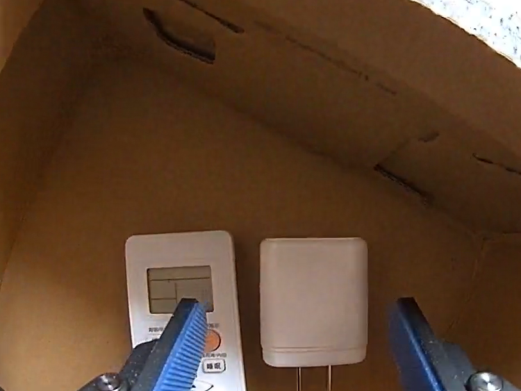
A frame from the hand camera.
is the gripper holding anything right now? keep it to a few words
no, nothing held
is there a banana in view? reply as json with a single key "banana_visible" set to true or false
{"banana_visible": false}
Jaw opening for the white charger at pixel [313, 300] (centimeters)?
4.1
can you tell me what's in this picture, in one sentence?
a view down into a brown cardboard box with a white remote and a white block with two metal prongs lying inside, and two blue-padded gripper fingers at the bottom edge.
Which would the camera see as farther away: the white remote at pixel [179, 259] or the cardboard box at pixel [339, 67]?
white remote
